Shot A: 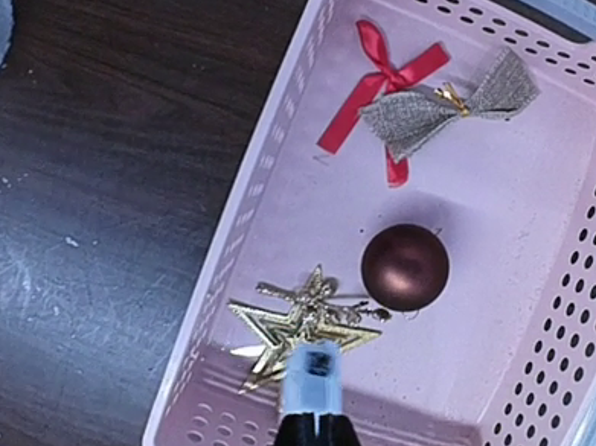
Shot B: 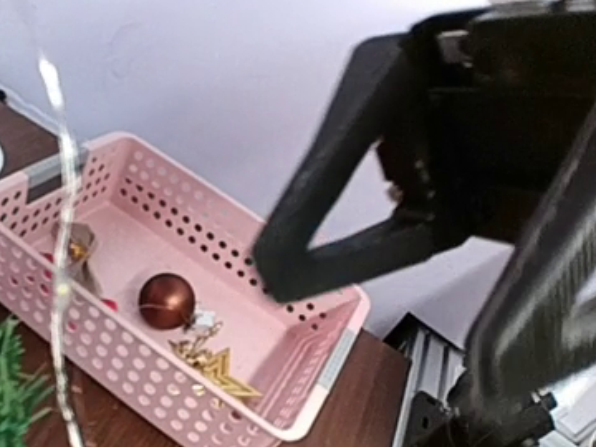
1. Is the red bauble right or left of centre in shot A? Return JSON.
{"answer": "right"}
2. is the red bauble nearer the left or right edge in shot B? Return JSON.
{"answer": "left"}
